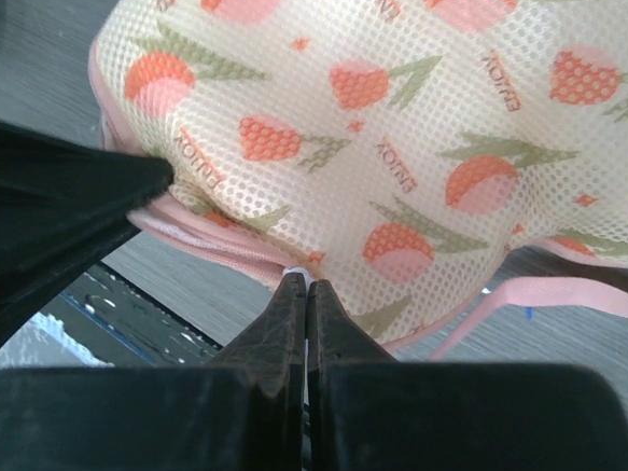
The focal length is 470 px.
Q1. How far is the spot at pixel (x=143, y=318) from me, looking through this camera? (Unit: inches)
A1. 16.1 in

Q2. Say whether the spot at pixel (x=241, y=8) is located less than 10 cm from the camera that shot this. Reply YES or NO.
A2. NO

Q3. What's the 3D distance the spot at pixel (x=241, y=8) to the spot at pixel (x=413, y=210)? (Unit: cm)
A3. 9.8 cm

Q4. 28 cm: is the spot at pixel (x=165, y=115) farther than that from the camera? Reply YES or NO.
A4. NO

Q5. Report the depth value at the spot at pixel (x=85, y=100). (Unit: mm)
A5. 357 mm

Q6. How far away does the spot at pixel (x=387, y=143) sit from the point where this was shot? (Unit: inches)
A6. 6.8 in

